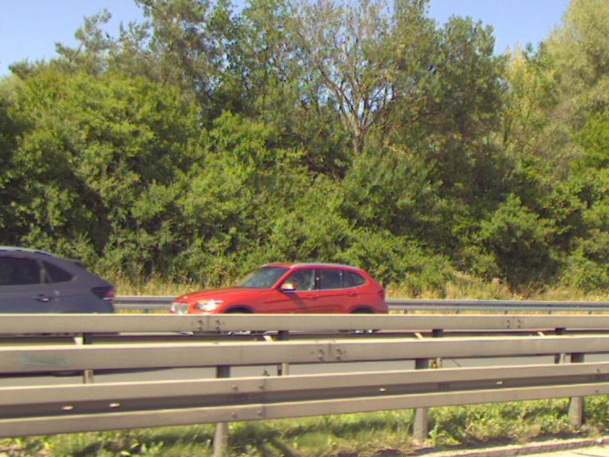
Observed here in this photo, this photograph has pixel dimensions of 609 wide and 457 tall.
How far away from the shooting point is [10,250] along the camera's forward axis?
23486 mm

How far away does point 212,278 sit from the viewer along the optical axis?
1171cm

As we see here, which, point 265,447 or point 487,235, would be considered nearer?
point 265,447

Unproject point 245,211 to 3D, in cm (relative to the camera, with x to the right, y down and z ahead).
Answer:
(-198, -51, 2828)

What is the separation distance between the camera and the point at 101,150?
26.2 m

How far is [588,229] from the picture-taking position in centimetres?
3791

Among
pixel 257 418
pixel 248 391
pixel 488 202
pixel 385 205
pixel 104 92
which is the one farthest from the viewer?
pixel 488 202

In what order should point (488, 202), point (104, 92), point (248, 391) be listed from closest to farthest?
point (248, 391) → point (104, 92) → point (488, 202)

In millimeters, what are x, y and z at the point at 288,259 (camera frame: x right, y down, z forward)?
(-559, 971, 28259)

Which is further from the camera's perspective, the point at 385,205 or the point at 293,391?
the point at 385,205

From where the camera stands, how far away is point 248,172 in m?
29.7

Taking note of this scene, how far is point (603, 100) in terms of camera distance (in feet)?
165

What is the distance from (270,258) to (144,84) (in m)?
7.51

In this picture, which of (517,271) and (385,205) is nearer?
(385,205)

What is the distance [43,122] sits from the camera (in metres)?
25.6

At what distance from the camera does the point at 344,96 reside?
33116mm

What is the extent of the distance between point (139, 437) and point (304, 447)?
133 cm

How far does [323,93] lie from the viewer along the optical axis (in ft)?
112

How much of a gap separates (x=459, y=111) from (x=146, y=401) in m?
29.5

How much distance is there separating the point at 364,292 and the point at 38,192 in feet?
38.0

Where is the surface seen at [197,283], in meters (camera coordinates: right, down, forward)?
(-1.41, 0.70, 11.33)

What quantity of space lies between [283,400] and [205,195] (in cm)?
2195

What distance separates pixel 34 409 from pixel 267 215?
2348 cm
